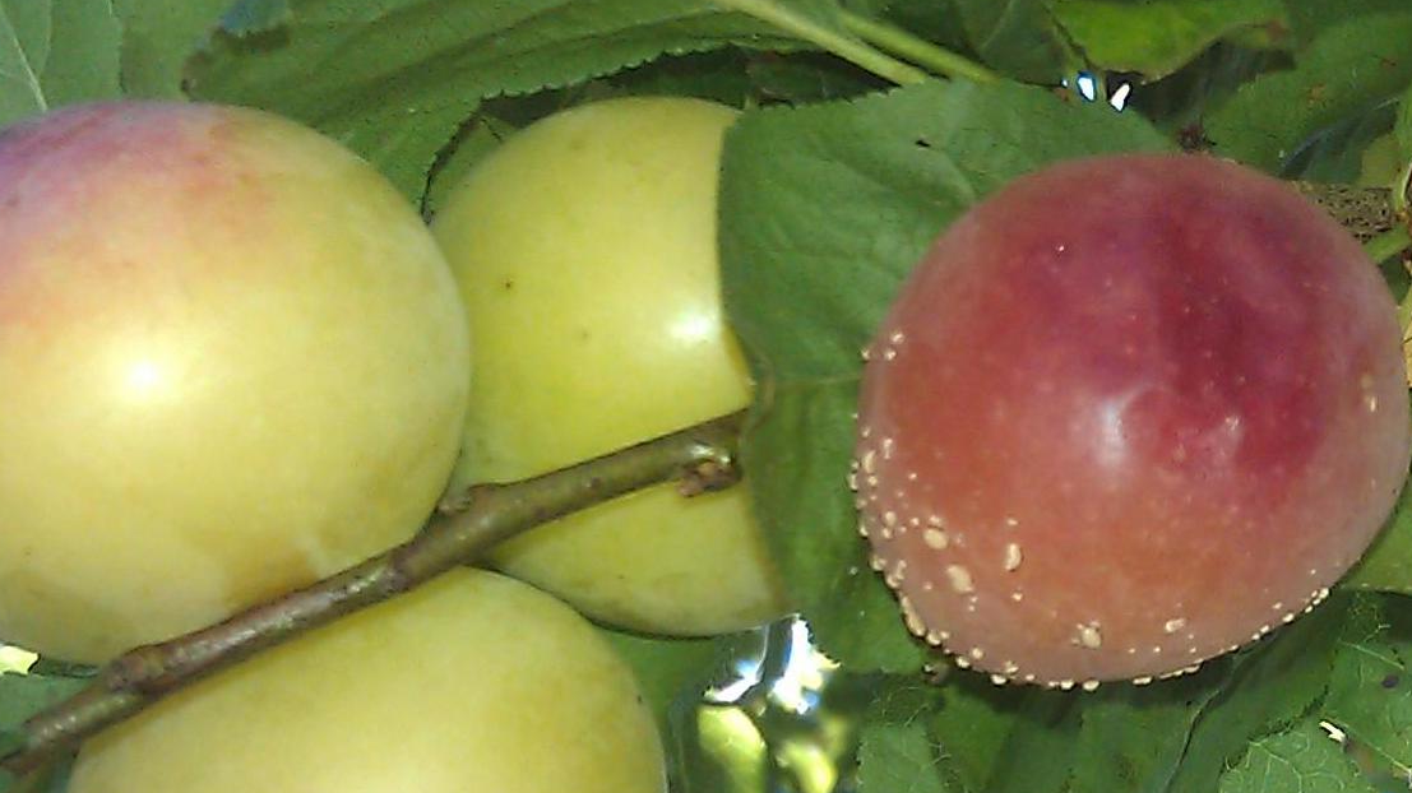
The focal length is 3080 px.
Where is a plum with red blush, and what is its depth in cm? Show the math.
Position in the image: (1128, 420)
Edges: (885, 578), (1369, 261)
Apparent size = √((1369 − 885)² + (578 − 261)²) = 579 px
True size ≈ 3.5 cm
Depth = focal length × true size / apparent size = 3080 × 3.5 / 579 = 18.6 cm
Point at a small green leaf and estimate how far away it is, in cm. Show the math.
Position in the image: (845, 282)
Edges: (795, 602), (919, 89)
Apparent size = √((919 − 795)² + (602 − 89)²) = 528 px
True size ≈ 3.6 cm
Depth = focal length × true size / apparent size = 3080 × 3.6 / 528 = 21.0 cm
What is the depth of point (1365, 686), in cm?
27.3
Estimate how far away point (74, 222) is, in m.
0.201
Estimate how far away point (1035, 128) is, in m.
0.214
